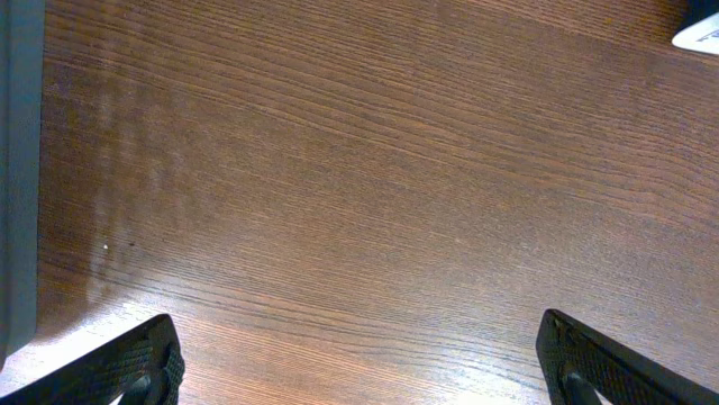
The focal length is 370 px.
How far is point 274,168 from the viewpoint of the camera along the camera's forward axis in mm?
271

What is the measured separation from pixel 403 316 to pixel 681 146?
234 mm

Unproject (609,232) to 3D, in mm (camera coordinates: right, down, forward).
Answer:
(185, 21, 269)

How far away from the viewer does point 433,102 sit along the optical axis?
0.256m

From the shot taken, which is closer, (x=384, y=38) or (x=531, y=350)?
(x=384, y=38)

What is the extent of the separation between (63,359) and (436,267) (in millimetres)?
335

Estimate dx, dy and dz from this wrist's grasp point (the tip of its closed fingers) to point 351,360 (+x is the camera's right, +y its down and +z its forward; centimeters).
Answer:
(-0.7, 9.7, 20.8)

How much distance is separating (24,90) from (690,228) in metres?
0.487

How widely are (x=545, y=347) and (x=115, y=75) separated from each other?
12.23 inches

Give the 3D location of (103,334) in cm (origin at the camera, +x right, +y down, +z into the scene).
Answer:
(-22.1, 11.3, 31.1)

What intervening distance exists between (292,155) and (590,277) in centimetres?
24.4

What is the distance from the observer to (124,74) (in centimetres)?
26.2

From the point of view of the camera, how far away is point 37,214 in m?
0.287

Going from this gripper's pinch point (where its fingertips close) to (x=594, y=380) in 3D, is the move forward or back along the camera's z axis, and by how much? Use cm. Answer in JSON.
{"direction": "back", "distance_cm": 2.2}

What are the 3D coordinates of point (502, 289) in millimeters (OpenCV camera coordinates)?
(111, 67, 283)

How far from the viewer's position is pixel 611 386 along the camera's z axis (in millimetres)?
68

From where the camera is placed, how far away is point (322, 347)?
30.2cm

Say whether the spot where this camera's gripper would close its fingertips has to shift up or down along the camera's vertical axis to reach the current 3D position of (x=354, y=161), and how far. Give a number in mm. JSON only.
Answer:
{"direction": "up", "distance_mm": 64}

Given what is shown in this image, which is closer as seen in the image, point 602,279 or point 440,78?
point 440,78

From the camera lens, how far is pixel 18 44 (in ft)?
0.791

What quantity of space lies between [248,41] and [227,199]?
0.116 meters

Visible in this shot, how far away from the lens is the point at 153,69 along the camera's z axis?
0.853ft

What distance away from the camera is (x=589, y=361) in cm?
7.5

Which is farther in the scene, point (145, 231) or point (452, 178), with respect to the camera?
point (145, 231)

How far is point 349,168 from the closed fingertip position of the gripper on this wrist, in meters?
0.183
